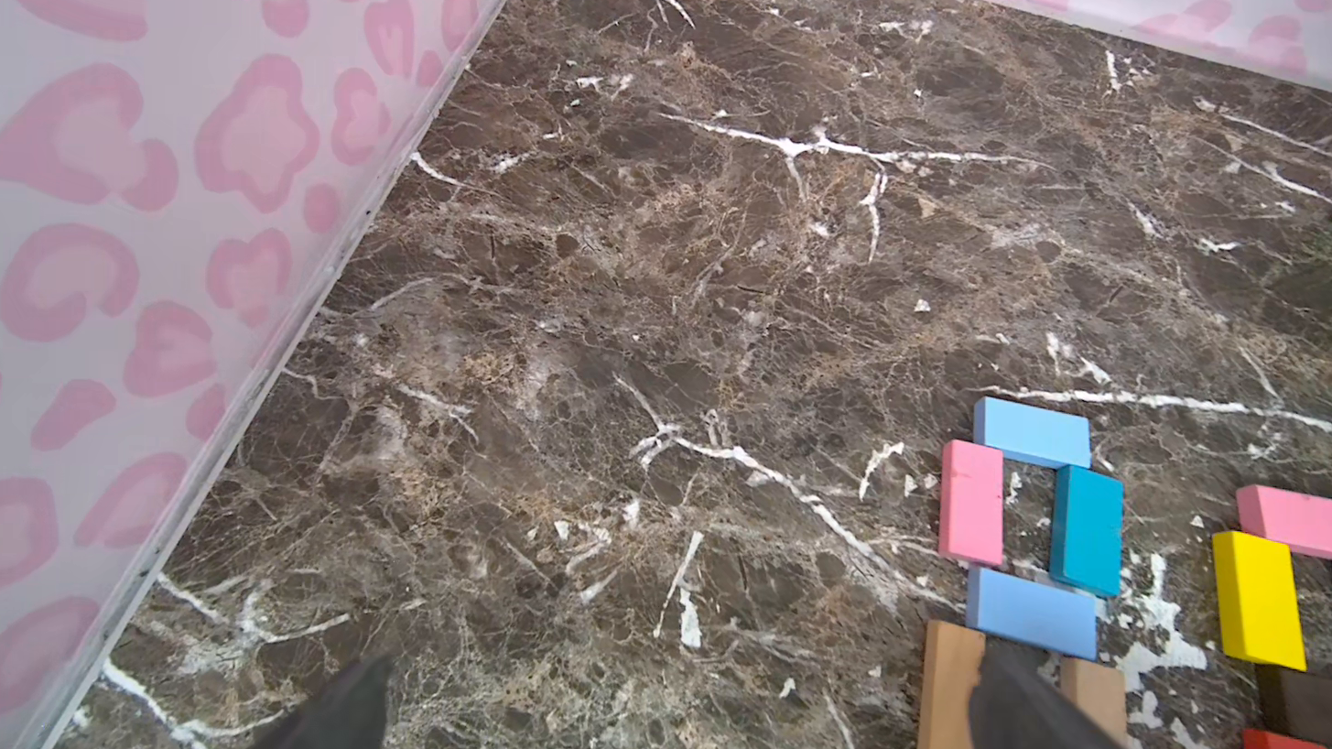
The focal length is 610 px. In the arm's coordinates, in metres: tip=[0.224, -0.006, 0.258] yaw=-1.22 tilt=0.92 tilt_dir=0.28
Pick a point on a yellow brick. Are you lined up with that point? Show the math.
Yellow brick: pixel (1252, 564)
Where the gripper would land, going straight down: (640, 665)
Offset right in the image ≈ 0.330 m
Offset up in the image ≈ 0.043 m
Image right, in the arm's axes = (cos(yaw), sin(yaw)) = (cos(-1.22), sin(-1.22)) = (0.344, -0.939)
Image up, in the arm's axes = (-sin(yaw), cos(yaw)) = (0.939, 0.344)
Move = offset right × image right + offset up × image up = 0.330 × (0.344, -0.939) + 0.043 × (0.939, 0.344) = (0.154, -0.295) m
New position = tip + move = (0.224, -0.006) + (0.154, -0.295) = (0.378, -0.301) m
Distance to move = √(0.154² + (-0.295)²) = 0.333 m
Lined up (within 0.02 m)? 0.333 ≥ 0.02, so no
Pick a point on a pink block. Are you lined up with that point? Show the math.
Pink block: pixel (1319, 526)
Where the gripper would land, going straight down: (640, 665)
Offset right in the image ≈ 0.375 m
Offset up in the image ≈ 0.061 m
Image right, in the arm's axes = (cos(yaw), sin(yaw)) = (cos(-1.22), sin(-1.22)) = (0.344, -0.939)
Image up, in the arm's axes = (-sin(yaw), cos(yaw)) = (0.939, 0.344)
Move = offset right × image right + offset up × image up = 0.375 × (0.344, -0.939) + 0.061 × (0.939, 0.344) = (0.186, -0.331) m
New position = tip + move = (0.224, -0.006) + (0.186, -0.331) = (0.410, -0.337) m
Distance to move = √(0.186² + (-0.331)²) = 0.380 m
Lined up (within 0.02 m)? 0.380 ≥ 0.02, so no
